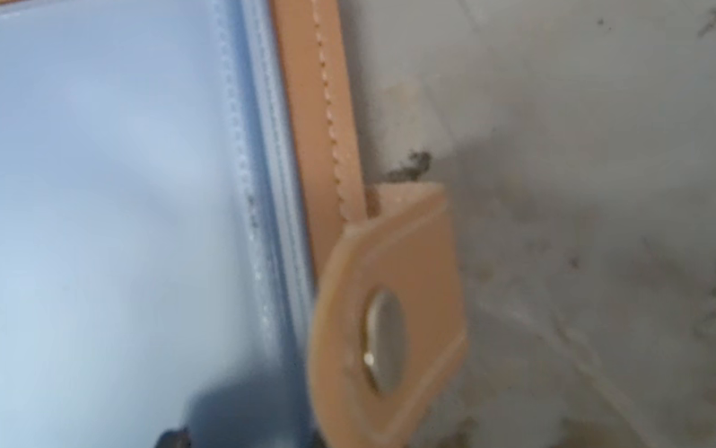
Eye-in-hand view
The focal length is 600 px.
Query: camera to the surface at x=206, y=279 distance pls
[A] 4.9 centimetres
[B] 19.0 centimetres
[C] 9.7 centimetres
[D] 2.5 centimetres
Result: [C] 9.7 centimetres
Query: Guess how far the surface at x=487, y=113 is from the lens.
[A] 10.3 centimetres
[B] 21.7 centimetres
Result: [A] 10.3 centimetres
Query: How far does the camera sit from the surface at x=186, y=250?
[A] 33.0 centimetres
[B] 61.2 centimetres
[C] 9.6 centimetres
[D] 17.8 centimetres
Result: [C] 9.6 centimetres
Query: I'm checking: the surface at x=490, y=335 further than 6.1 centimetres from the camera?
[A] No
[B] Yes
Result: [B] Yes
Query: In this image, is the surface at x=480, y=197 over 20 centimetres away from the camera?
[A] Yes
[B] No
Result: [B] No
